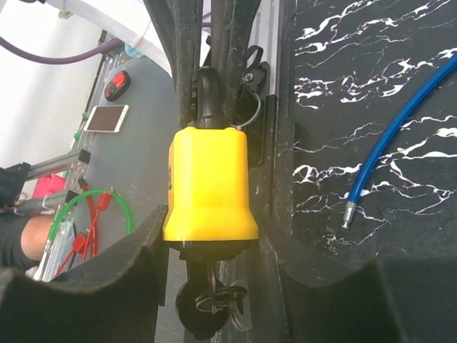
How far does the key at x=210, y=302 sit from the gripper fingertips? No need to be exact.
4 centimeters.
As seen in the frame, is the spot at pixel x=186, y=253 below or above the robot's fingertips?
Below.
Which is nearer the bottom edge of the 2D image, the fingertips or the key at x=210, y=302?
The key at x=210, y=302.
